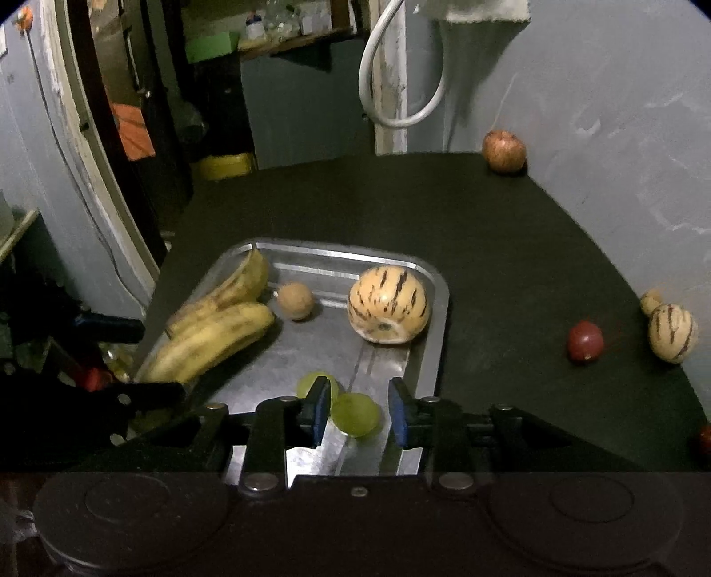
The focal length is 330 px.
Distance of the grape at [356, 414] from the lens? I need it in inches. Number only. 7.2
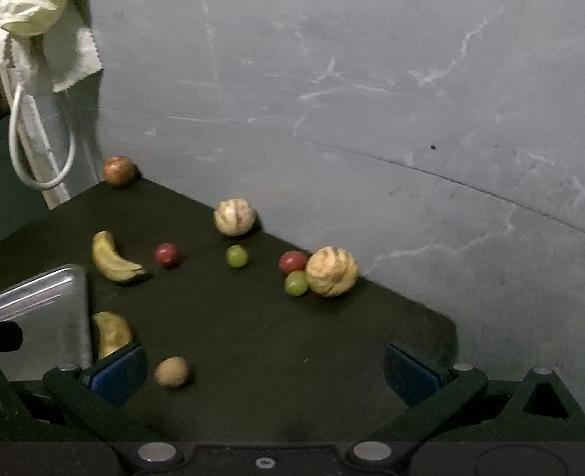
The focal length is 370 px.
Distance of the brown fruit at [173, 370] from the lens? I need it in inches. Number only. 11.7
